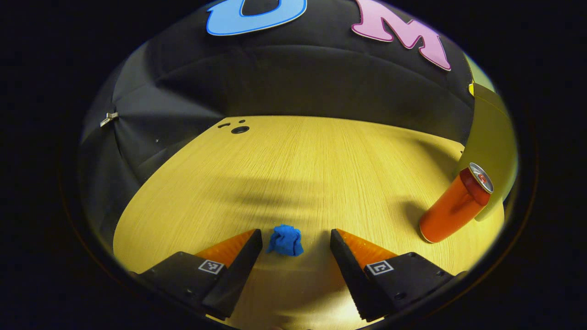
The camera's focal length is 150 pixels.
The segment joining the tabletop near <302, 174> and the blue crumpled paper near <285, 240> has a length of 12.2cm.
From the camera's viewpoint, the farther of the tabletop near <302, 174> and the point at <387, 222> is the tabletop near <302, 174>.
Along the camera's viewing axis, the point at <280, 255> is 12.4cm out.
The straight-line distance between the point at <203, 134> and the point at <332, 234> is 44.0cm.
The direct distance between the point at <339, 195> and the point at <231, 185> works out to 15.5cm.
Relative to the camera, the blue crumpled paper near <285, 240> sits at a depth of 12.4cm.
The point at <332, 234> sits 12.9cm from the camera.
